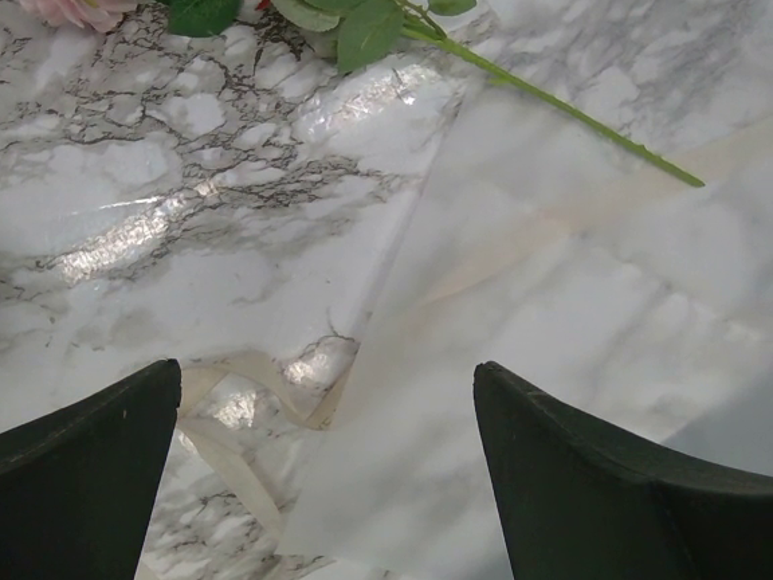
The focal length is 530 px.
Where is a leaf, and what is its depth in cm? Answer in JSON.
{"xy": [372, 28], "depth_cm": 26.8}
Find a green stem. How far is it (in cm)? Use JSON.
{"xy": [446, 44], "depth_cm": 30.7}
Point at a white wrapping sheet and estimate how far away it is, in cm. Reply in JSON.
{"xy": [556, 261], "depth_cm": 35.7}
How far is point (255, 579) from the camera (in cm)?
34.2
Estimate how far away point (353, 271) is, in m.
0.325
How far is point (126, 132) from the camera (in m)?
0.282
